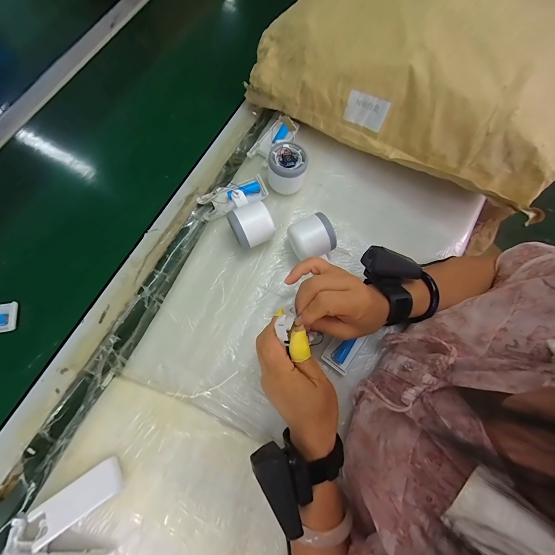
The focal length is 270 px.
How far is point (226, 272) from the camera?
396 millimetres

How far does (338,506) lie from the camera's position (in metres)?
0.27

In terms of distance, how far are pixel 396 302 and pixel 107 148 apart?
2.374 ft

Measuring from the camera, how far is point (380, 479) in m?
0.24

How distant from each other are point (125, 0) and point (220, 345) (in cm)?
69.3

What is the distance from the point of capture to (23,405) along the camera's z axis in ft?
1.14

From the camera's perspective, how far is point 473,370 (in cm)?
24.7

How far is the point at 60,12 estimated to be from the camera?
567 mm

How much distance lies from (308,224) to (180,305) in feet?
0.70

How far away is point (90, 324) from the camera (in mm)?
378

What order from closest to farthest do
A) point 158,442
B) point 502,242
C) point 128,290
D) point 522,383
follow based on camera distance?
point 522,383
point 158,442
point 128,290
point 502,242

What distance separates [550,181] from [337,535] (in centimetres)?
47.8

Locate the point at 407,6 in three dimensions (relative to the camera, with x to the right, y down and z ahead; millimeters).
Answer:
(157, -328, 325)

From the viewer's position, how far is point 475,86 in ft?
1.19

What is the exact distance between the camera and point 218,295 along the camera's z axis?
392 millimetres

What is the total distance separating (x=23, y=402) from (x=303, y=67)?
59.3 cm

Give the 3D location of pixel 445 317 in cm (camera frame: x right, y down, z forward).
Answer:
(19.4, 4.7, 31.2)

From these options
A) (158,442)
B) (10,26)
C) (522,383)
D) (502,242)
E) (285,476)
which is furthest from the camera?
(502,242)

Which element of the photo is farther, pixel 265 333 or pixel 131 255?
pixel 131 255

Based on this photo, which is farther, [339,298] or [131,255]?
[131,255]

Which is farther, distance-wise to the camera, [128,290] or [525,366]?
[128,290]

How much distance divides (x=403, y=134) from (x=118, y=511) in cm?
59.8

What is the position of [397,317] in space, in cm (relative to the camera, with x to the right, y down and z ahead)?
(14.4, 4.8, 32.2)
